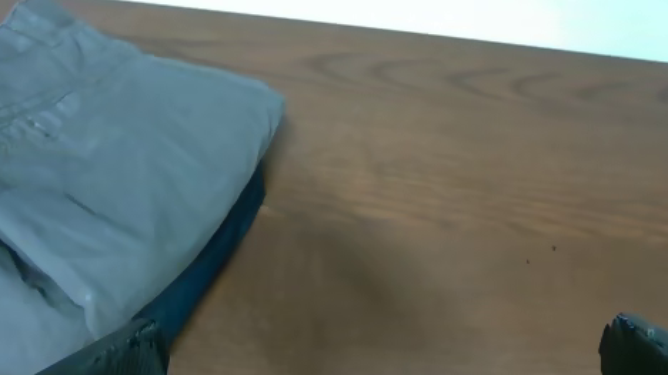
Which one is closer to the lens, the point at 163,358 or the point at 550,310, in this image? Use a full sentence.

Measured from the camera, the closer of the point at 163,358 and the point at 550,310 is the point at 163,358.

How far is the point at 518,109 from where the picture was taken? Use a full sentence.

Looking through the camera, the point at 518,109 is about 60.8cm away.

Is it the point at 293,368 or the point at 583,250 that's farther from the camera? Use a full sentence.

Measured from the camera, the farther of the point at 293,368 and the point at 583,250 is the point at 583,250.

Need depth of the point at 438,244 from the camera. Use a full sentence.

The depth at the point at 438,244 is 47.9cm.

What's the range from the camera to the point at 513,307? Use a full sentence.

The range from the camera to the point at 513,307 is 44.1cm.

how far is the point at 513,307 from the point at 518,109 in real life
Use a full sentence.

The point at 513,307 lies at a distance from the point at 518,109 of about 29.0cm.

